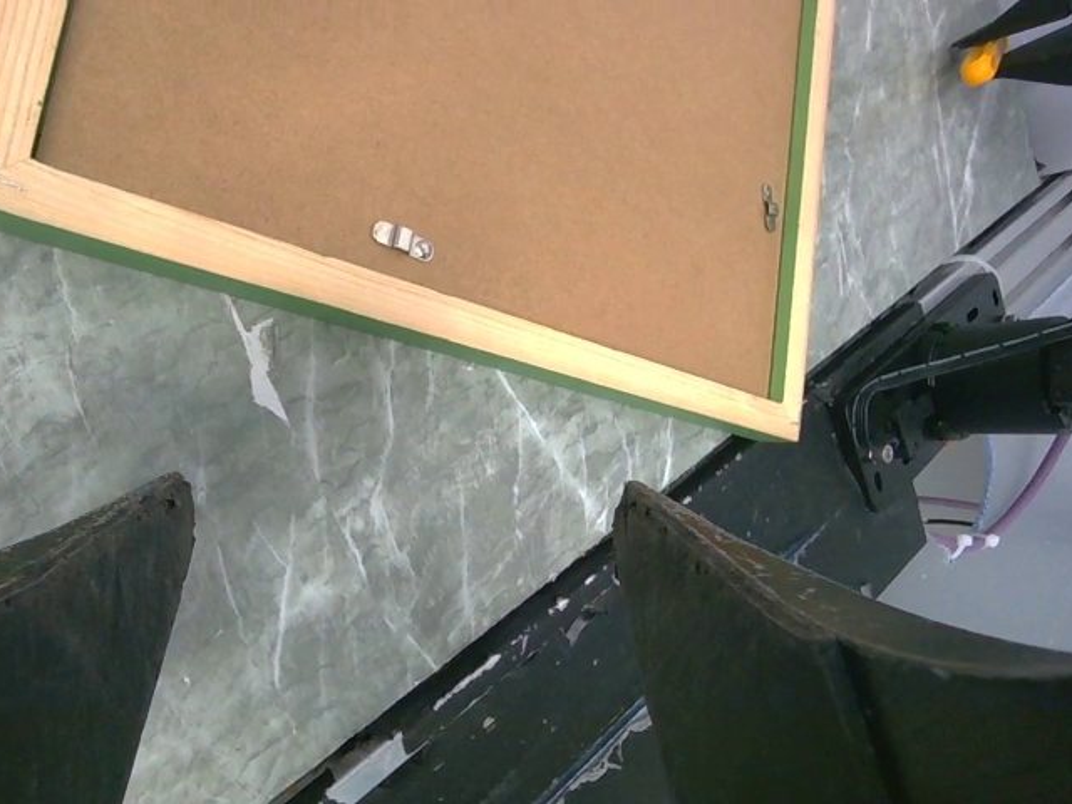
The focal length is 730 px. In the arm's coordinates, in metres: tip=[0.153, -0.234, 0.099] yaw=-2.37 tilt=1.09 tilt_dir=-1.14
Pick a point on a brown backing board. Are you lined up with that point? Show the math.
Brown backing board: at (583, 146)
Going straight down, the gripper lands at: (261, 485)
Gap right in the image ≈ 0.118 m
Gap up in the image ≈ 0.132 m
Image right, in the arm's axes = (cos(yaw), sin(yaw)) = (cos(-2.37), sin(-2.37)) = (-0.717, -0.697)
Image up, in the arm's axes = (-sin(yaw), cos(yaw)) = (0.697, -0.717)
Move = gap right × image right + gap up × image up = 0.118 × (-0.717, -0.697) + 0.132 × (0.697, -0.717) = (0.007, -0.177) m
New position = tip + move = (0.153, -0.234) + (0.007, -0.177) = (0.160, -0.411) m
Length of the move = √(0.007² + (-0.177)²) = 0.177 m
Lined up (within 0.02 m)? 0.177 ≥ 0.02, so no
